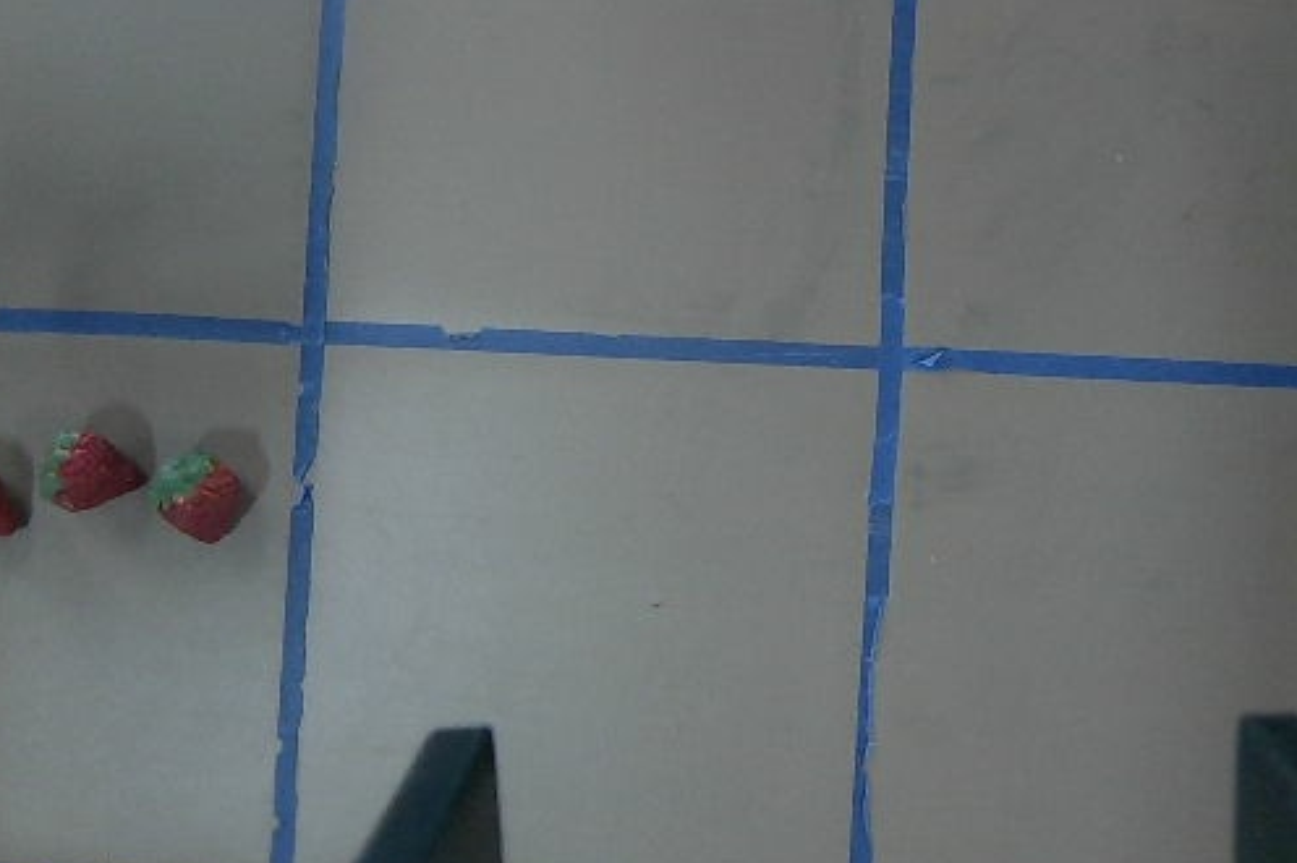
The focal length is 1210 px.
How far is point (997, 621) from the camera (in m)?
0.511
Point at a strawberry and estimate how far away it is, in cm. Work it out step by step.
Position in the image: (87, 472)
Edges: (94, 432), (94, 506)
Span in pixels = 506 − 432 = 74 px
Real span ≈ 2.9 cm
Depth = focal length × real span ÷ span in pixels = 1210 × 2.9 ÷ 74 = 47.4 cm
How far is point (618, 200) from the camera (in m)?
0.514
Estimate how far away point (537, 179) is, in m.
0.514
